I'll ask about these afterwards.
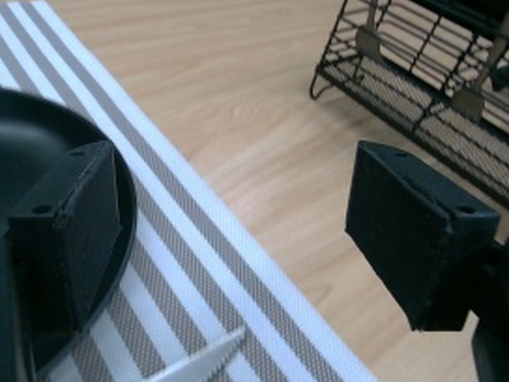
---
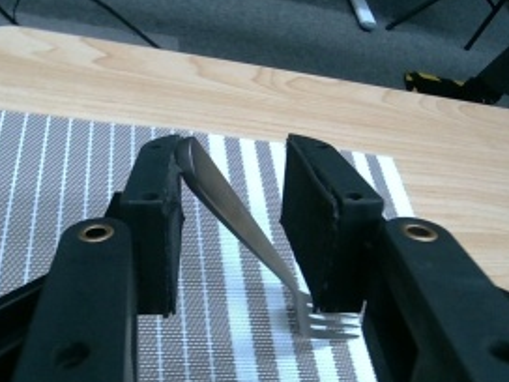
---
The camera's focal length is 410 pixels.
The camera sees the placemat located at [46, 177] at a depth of 8 in.
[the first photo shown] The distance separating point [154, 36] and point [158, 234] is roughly 10 in.
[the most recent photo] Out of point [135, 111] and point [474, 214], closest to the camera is point [135, 111].
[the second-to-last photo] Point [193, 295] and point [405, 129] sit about 9 in from each other.
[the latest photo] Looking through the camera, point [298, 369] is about 8 in away.
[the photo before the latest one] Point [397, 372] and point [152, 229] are 6 in apart.
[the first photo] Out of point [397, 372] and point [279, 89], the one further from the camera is point [279, 89].
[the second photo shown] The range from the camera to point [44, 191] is 8 in.
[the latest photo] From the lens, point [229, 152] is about 11 in away.
